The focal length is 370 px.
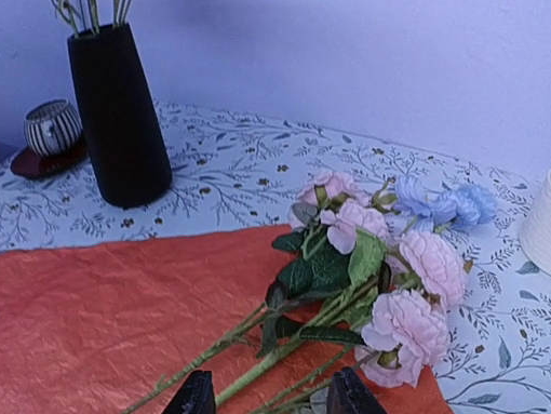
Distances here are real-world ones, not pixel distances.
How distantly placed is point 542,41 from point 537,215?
0.23 m

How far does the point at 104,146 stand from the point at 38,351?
23.1cm

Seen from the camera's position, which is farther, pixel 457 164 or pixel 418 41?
pixel 457 164

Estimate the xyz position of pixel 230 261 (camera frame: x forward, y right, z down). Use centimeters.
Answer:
(35.3, -4.3, 5.3)

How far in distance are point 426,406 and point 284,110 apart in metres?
0.50

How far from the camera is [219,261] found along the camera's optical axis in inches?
13.94

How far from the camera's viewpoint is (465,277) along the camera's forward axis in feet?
0.82

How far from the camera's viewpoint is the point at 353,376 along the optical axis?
0.09 m

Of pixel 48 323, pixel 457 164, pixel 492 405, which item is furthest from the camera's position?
pixel 457 164

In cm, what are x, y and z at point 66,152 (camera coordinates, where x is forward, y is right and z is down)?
(53.4, -34.4, -8.7)

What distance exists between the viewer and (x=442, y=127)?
1.601ft

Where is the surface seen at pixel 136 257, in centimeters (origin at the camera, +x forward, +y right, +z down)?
(36.0, -14.3, 5.3)

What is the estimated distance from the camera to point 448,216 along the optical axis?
1.056 ft

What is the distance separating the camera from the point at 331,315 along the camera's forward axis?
0.28 m

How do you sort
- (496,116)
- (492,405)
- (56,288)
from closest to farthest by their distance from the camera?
(492,405) → (56,288) → (496,116)

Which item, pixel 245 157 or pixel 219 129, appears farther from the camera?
pixel 219 129

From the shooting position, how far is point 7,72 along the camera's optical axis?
56.7cm

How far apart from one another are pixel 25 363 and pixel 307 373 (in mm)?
241

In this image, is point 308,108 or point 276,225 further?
point 308,108

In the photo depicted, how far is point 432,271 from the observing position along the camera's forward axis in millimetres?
242

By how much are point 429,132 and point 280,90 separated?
0.25 metres

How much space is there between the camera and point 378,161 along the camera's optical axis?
49.7 centimetres

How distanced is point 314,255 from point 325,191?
7.6cm
